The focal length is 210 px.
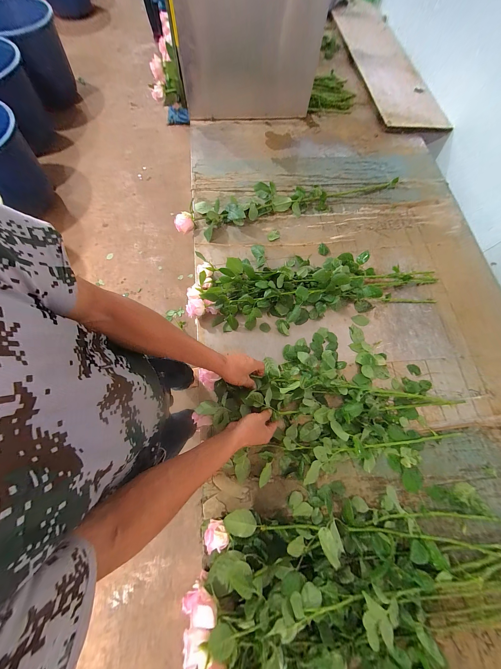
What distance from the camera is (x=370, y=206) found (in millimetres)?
769

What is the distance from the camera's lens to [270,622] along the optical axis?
37.1 centimetres

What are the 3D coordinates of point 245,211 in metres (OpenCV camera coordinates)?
(-0.017, -0.407, 0.712)

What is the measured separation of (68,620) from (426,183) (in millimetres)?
1326

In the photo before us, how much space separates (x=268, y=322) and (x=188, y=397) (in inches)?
33.92

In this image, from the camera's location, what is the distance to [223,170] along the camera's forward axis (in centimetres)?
79.7

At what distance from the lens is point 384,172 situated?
80.6cm

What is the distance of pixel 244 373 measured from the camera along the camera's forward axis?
0.485m

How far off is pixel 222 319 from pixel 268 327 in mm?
137

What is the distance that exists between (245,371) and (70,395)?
12.44 inches

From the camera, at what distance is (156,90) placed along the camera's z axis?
78.5cm

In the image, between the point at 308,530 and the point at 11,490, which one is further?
the point at 308,530

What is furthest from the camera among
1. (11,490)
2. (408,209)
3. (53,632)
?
(408,209)

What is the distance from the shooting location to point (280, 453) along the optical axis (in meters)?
0.531

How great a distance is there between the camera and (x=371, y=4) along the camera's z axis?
1132 millimetres

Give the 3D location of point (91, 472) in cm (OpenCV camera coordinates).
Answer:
(-17.5, 15.2, 23.6)

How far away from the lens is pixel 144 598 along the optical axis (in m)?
0.968

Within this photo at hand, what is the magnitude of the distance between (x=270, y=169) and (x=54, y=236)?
0.795m

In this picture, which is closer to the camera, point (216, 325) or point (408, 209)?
point (216, 325)

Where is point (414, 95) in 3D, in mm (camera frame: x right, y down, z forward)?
(688, -997, 898)

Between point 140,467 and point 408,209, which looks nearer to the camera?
point 140,467

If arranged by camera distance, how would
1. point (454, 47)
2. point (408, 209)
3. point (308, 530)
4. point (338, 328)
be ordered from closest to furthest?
point (308, 530) < point (338, 328) < point (408, 209) < point (454, 47)

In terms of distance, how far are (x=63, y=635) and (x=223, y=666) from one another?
361 millimetres
